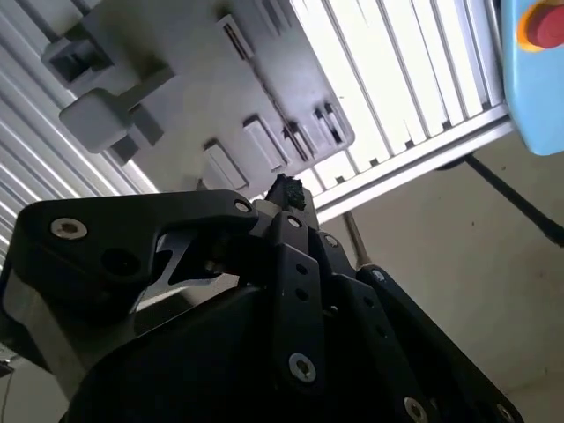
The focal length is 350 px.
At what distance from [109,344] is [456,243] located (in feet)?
5.18

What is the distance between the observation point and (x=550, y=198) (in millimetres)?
1342

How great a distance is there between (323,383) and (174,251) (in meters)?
0.05

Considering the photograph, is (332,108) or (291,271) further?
(332,108)

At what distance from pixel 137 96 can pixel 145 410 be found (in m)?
0.22

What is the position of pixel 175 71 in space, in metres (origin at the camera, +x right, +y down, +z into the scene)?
(-0.094, -0.125, 0.311)

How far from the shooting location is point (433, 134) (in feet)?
1.16

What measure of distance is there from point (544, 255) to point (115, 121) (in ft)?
5.87

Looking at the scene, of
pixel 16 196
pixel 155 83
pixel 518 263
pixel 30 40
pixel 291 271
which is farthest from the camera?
pixel 518 263

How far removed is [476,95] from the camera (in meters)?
0.33

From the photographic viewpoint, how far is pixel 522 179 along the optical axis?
129.3 centimetres

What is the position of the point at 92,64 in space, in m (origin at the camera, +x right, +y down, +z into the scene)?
(-0.160, -0.124, 0.293)

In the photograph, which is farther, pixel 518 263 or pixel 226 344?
pixel 518 263

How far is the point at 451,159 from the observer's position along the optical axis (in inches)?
14.47

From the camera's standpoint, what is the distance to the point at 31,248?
64 millimetres

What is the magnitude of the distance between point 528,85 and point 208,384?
0.36 metres

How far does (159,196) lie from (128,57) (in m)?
0.27

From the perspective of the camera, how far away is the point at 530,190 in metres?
1.32

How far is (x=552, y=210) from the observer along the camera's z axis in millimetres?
1368

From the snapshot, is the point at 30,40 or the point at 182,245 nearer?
the point at 182,245

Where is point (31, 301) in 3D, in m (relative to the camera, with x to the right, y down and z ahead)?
(-0.049, 0.018, 0.068)

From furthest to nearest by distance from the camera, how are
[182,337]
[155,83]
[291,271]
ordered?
1. [155,83]
2. [291,271]
3. [182,337]

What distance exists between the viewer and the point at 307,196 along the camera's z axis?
0.15m
